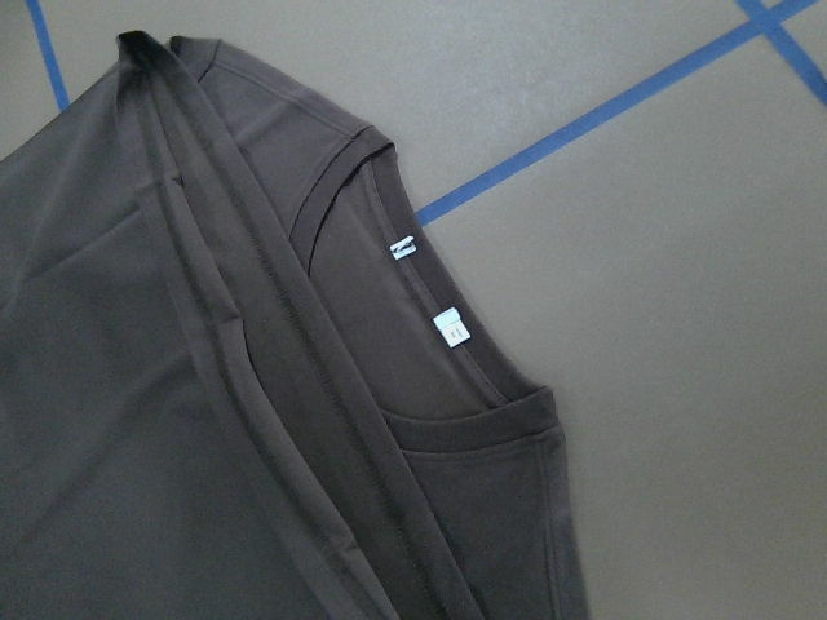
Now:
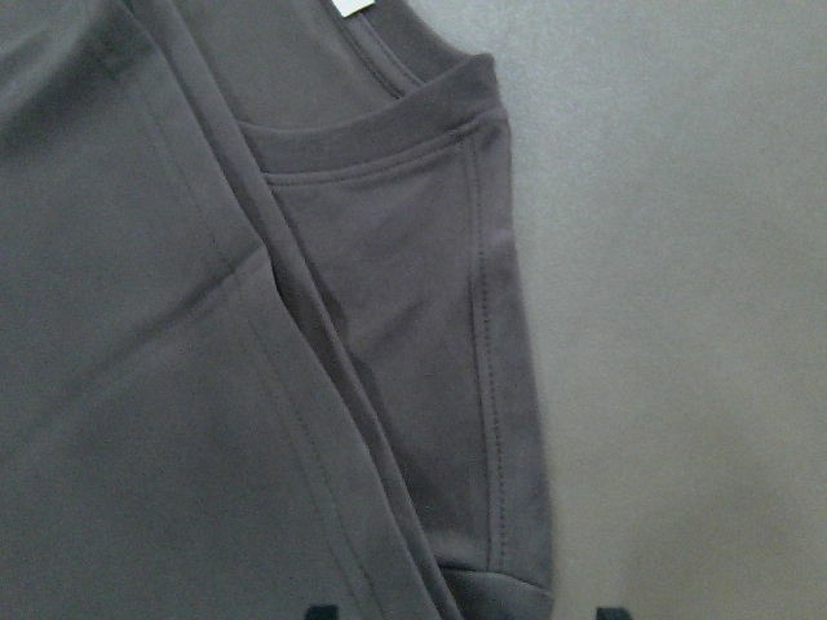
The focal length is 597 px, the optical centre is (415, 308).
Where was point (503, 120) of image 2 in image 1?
[560, 433]
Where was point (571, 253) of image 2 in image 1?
[607, 524]
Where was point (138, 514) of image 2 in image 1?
out of view
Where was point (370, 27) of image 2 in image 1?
[468, 354]
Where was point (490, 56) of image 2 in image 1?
[550, 389]
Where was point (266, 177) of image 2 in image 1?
[403, 452]
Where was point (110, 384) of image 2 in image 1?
[305, 592]
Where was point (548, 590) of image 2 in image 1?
out of view
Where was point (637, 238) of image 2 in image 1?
[648, 517]
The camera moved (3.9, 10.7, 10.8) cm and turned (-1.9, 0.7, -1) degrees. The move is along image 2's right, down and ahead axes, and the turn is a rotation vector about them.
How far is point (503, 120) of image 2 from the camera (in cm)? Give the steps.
Same point in image 1: (560, 433)
Lens distortion: small
With the camera's turn undone = (560, 433) rotated by (1.9, -0.7, 1) degrees = (549, 415)
Shift in y = 415 - 120 = 295 px
Pixels from centre = 415 - 308 = 107 px
Depth = (focal length * move down - pixels from centre * move ahead) / shift = (597 * 10.7 - 107 * 10.8) / 295 = (6387.9 - 1155.6) / 295 = 5232.3 / 295 = 17.7 cm
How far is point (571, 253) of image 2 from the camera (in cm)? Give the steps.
Same point in image 1: (607, 524)
Lens distortion: small
With the camera's turn undone = (607, 524) rotated by (1.9, -0.7, 1) degrees = (593, 504)
Shift in y = 504 - 253 = 251 px
Pixels from centre = 504 - 308 = 196 px
Depth = (focal length * move down - pixels from centre * move ahead) / shift = (597 * 10.7 - 196 * 10.8) / 251 = (6387.9 - 2116.8) / 251 = 4271.1 / 251 = 17.0 cm
